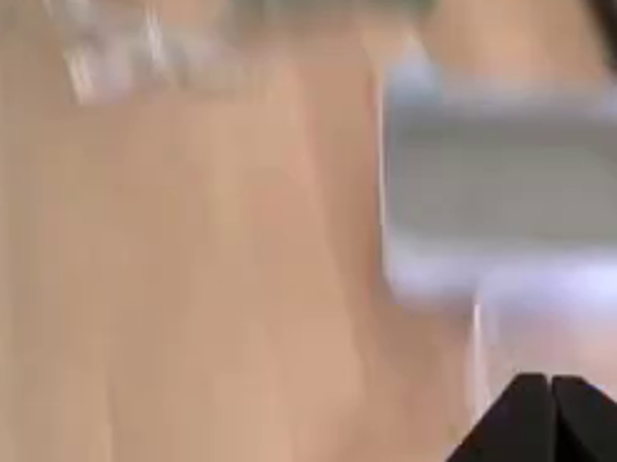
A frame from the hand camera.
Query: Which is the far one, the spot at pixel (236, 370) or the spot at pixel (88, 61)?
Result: spot at pixel (88, 61)
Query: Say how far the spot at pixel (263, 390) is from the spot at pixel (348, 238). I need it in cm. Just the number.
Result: 11.2
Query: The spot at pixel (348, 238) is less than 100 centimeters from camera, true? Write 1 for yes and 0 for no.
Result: 1
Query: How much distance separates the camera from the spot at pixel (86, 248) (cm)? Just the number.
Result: 52.1
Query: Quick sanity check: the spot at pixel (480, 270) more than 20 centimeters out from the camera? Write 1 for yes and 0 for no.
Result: 1
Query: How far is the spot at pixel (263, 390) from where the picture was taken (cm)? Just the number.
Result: 47.9
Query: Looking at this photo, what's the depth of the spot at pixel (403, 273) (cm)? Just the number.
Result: 48.1
